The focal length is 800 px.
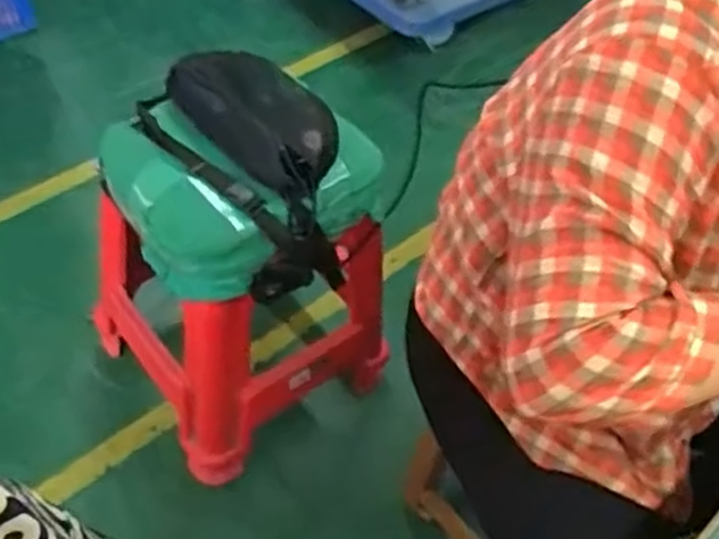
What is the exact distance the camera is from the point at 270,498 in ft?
4.027

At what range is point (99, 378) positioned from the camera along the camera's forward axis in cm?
140.0

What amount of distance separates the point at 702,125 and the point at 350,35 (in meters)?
1.524

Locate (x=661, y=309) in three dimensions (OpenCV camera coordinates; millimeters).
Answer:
(220, 29, 585)

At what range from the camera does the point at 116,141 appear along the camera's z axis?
104.2 centimetres

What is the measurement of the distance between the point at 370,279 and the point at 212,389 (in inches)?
11.26

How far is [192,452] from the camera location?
1.206 m

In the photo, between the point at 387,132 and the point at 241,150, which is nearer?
the point at 241,150

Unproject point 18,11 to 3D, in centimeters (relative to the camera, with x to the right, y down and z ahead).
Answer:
(-78.6, -59.4, 181.2)

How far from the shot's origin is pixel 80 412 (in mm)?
1382

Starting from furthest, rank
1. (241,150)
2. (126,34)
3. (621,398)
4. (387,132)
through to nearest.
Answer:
1. (126,34)
2. (387,132)
3. (241,150)
4. (621,398)

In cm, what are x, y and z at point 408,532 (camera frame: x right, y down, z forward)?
(7.3, 39.2, 118.6)

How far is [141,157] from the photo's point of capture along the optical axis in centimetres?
101.8

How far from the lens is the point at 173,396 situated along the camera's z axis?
3.923 feet

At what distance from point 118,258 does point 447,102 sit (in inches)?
43.61

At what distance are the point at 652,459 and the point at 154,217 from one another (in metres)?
0.635

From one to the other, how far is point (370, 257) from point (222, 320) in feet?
0.755

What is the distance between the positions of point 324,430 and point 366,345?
32.1cm

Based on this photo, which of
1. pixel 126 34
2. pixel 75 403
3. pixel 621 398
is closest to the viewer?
pixel 621 398

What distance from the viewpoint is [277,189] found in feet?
3.258

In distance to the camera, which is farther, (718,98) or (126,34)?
(126,34)

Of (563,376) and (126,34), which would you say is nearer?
(563,376)

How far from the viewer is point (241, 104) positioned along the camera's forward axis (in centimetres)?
103.6
